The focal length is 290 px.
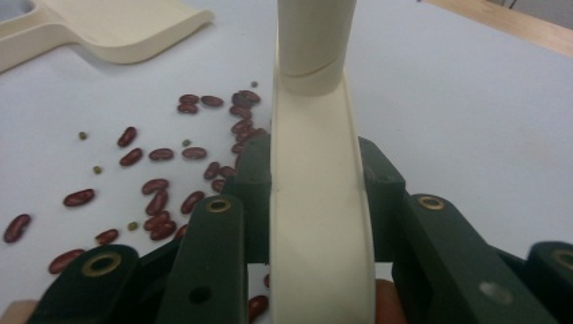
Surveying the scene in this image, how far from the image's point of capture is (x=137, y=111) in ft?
0.69

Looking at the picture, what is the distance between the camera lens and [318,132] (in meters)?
0.09

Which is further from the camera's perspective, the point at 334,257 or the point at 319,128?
the point at 319,128

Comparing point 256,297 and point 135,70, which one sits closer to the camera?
point 256,297

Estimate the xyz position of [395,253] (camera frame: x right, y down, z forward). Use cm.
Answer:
(2.9, 2.4, 7.8)

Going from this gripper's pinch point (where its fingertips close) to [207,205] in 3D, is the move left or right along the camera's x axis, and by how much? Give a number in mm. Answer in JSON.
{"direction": "left", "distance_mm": 28}

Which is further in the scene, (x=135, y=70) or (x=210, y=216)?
(x=135, y=70)

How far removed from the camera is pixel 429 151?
19.7cm

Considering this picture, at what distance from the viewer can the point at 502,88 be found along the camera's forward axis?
0.775 feet

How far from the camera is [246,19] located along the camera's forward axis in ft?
0.93

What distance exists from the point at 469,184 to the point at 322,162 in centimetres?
14.4

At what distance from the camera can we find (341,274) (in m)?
0.07

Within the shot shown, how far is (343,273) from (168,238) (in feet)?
0.39

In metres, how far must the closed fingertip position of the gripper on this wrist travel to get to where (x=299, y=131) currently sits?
0.03

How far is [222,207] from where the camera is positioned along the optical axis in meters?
0.07

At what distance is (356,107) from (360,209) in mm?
156

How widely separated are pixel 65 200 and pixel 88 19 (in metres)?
0.20

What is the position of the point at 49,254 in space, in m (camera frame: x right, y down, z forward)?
(-0.123, 0.048, 0.151)

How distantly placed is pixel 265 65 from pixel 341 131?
0.561 ft

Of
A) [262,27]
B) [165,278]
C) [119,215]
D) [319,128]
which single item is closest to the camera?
[165,278]

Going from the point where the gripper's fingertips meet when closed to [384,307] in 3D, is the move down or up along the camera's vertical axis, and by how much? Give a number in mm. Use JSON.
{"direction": "down", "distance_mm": 27}

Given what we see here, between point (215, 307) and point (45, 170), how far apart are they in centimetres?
19.3

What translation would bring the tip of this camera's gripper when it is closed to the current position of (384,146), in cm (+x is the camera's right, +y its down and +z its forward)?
(5.7, -1.7, 8.5)

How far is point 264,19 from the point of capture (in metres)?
0.28

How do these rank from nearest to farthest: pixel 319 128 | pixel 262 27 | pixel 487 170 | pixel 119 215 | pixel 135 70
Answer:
pixel 319 128 < pixel 119 215 < pixel 487 170 < pixel 135 70 < pixel 262 27

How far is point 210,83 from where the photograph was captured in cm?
22.9

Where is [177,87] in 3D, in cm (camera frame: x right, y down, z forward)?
(-8.3, -5.8, 22.5)
